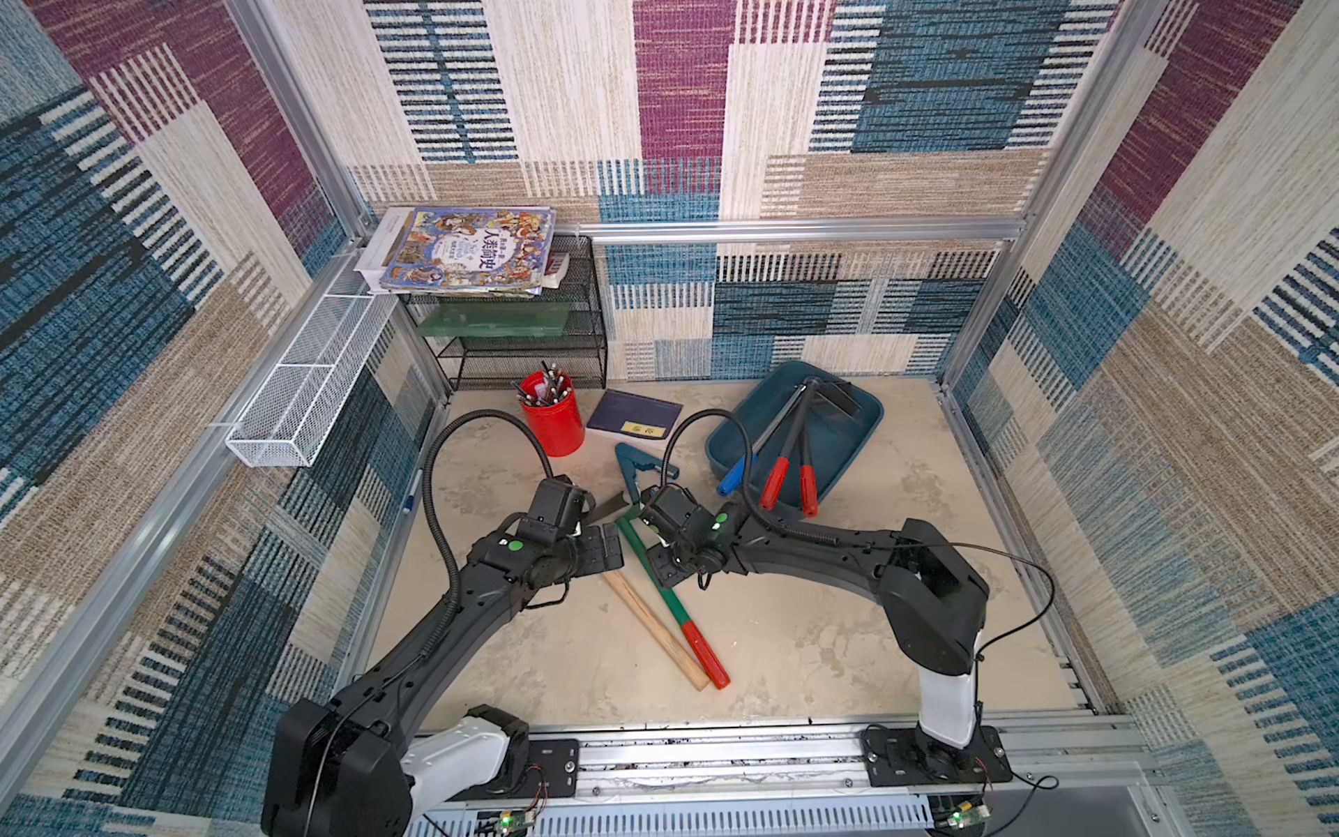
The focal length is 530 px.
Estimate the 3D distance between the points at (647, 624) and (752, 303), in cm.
67.2
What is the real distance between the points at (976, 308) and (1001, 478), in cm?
35.7
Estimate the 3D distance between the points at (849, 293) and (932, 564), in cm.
72.0
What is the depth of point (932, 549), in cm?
50.9
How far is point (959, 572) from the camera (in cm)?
51.9
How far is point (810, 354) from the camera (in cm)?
123.4
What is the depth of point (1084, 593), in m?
0.88
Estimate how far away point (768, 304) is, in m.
1.12
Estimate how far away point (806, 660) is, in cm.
84.7
